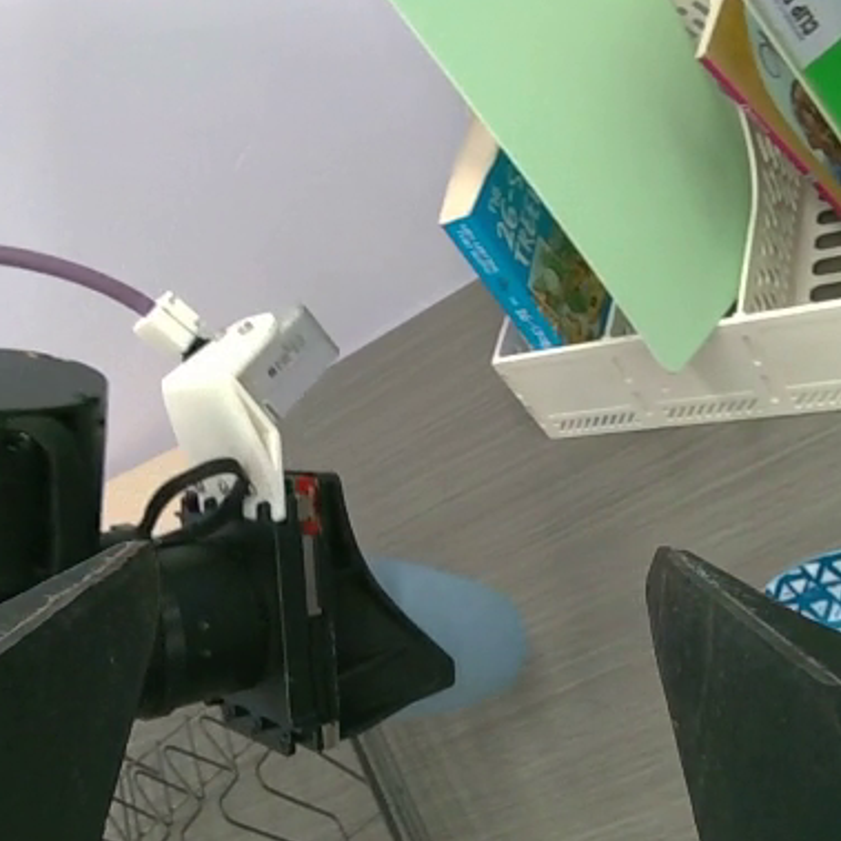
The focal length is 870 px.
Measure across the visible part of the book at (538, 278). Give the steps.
Actual size: about 13.7 cm
Endpoints: (455, 165), (584, 340)
Apparent size = sqrt((584 - 455)^2 + (340 - 165)^2) = 217 px
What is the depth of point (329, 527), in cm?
31.3
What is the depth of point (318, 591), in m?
0.30
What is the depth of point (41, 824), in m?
0.11
